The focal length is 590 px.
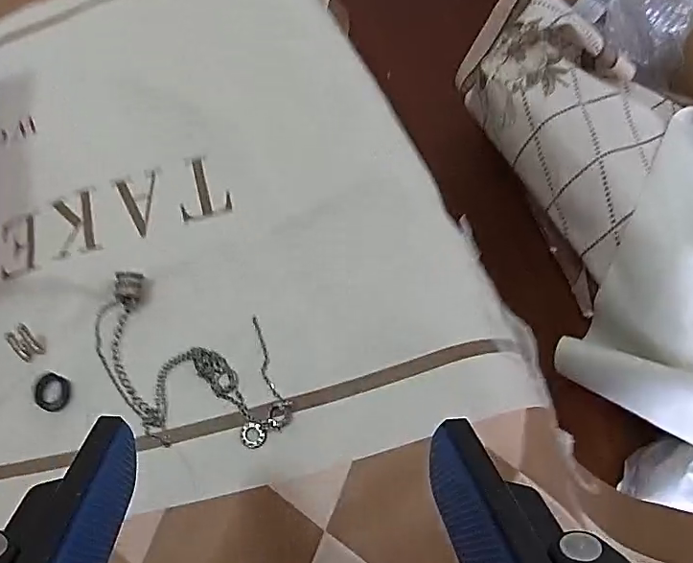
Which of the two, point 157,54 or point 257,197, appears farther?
point 157,54

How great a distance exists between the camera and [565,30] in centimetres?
53.2

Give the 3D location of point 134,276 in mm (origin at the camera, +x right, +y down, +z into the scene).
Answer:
(-73, -2, 194)

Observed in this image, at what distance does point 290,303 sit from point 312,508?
6.6 centimetres

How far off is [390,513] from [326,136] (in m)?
0.136

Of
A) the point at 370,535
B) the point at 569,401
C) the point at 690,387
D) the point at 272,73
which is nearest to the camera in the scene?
the point at 370,535

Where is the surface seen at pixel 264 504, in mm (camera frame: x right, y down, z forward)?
(-24, 67, 168)

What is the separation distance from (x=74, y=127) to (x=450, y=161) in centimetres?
58.3

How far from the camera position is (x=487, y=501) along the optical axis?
89mm

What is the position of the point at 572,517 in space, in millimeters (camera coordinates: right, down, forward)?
(72, 72, 164)

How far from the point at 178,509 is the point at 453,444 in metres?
0.103

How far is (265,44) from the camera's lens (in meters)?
0.241

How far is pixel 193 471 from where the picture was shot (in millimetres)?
172

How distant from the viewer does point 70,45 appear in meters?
0.251

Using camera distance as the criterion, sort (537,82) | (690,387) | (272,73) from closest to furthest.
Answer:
(272,73) < (690,387) < (537,82)

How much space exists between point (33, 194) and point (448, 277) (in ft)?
0.545

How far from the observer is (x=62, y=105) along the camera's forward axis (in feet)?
0.771

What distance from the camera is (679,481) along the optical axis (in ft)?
1.519

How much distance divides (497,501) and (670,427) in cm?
45.6

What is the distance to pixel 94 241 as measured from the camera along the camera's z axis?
0.673ft

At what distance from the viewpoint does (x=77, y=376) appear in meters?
0.185

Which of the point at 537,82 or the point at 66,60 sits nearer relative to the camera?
the point at 66,60

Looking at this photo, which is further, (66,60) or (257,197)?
(66,60)
